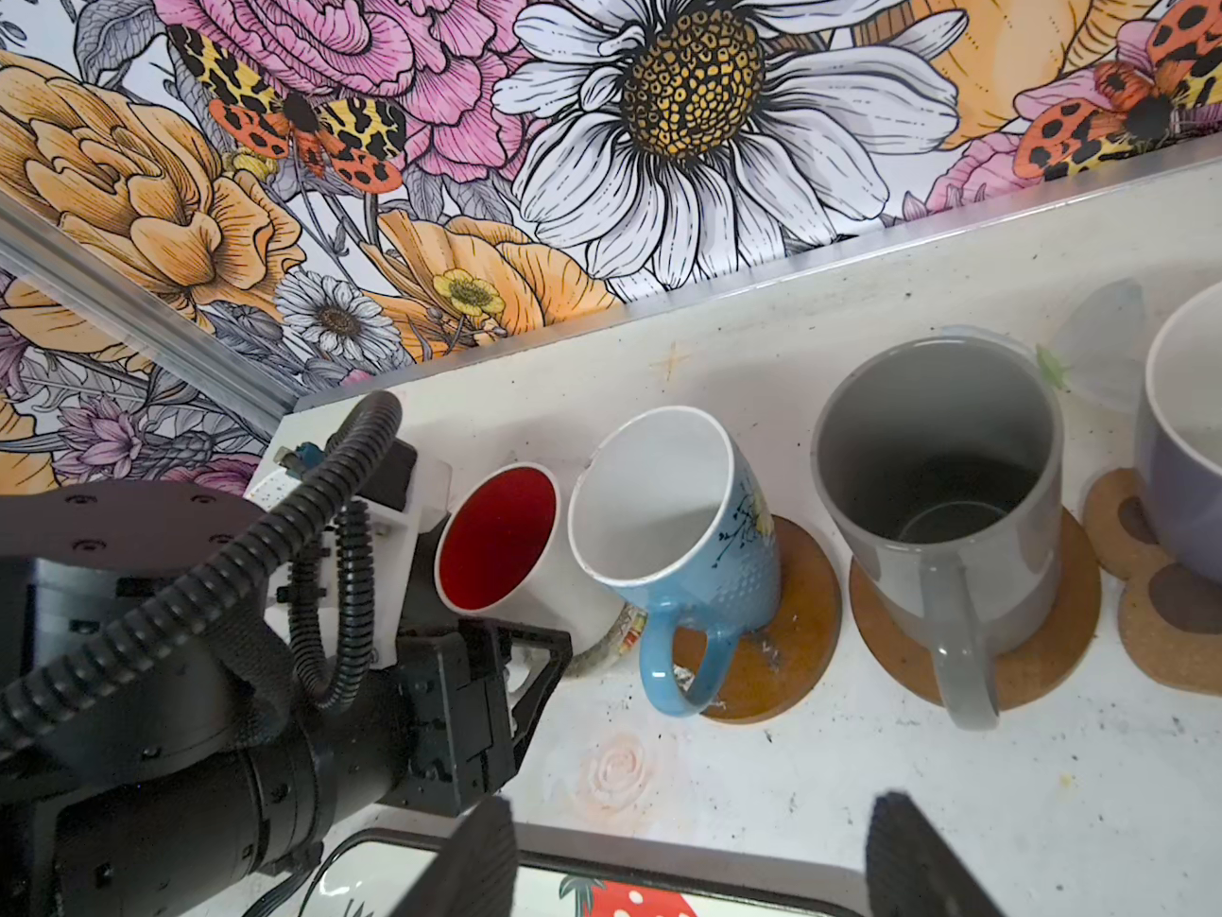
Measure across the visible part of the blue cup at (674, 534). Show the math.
True span: about 11.4 cm
Edge pixels: (619, 428), (734, 650)
Span in pixels = sqrt((734 - 619)^2 + (650 - 428)^2) = 250 px
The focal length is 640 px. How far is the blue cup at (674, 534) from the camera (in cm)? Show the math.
Distance from the camera = focal length * true span / span in pixels = 640 * 11.4 / 250 = 29.2 cm
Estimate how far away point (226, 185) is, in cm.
53.2
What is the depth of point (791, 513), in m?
0.372
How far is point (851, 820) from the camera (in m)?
0.283
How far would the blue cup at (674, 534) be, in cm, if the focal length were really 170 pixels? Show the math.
Distance from the camera = focal length * true span / span in pixels = 170 * 11.4 / 250 = 7.8 cm
